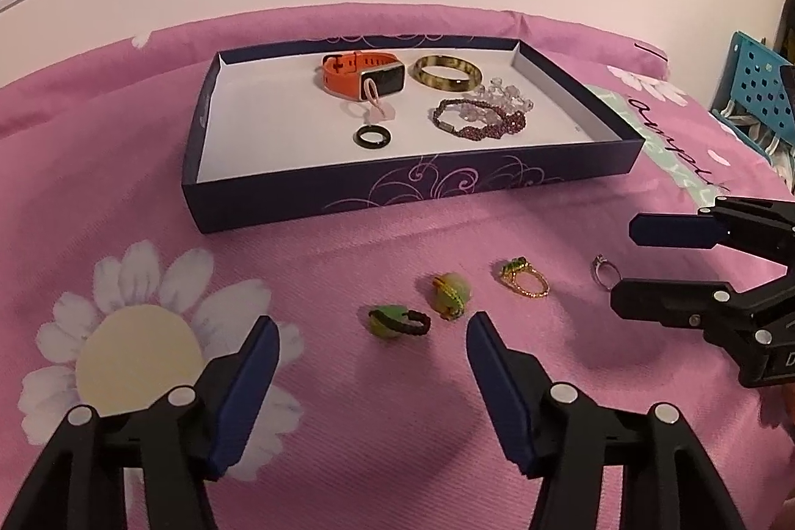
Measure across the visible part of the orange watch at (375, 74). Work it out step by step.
True size ~ 6.5 cm
Opposite edges: (321, 78), (406, 73)
Apparent size = sqrt((406 - 321)**2 + (78 - 73)**2) = 85 px
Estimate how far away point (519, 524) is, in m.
0.092
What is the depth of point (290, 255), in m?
0.173
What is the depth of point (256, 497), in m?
0.097
